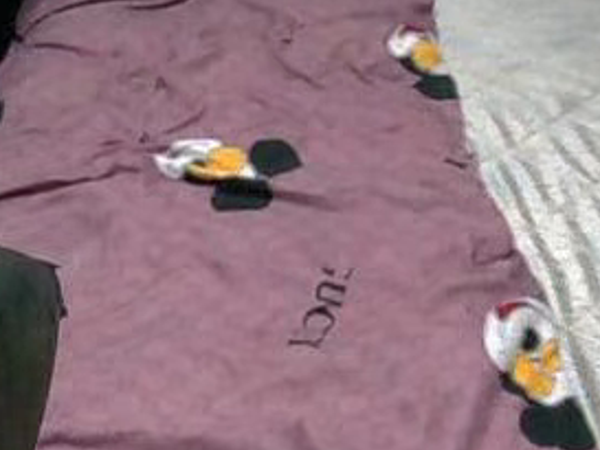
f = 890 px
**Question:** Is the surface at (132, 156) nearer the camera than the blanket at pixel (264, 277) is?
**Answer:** no

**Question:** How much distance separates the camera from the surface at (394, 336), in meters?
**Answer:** 0.622 m

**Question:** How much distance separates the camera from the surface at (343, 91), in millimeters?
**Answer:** 916 mm

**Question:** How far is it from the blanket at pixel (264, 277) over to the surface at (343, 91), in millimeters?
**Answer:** 300 mm

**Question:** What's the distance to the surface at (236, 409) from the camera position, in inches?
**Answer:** 22.4 in

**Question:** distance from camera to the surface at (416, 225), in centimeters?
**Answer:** 72.8 cm

